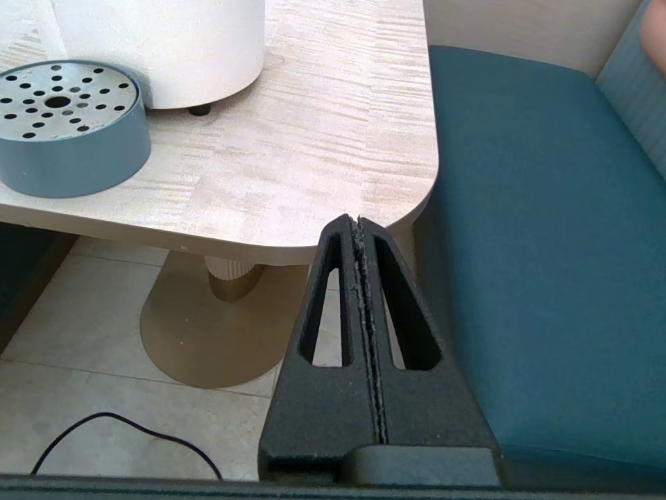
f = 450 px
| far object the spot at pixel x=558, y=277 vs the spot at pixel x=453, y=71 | The spot at pixel x=453, y=71 |
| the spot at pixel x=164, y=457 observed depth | 87 cm |
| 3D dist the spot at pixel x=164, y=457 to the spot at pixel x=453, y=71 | 116 cm |
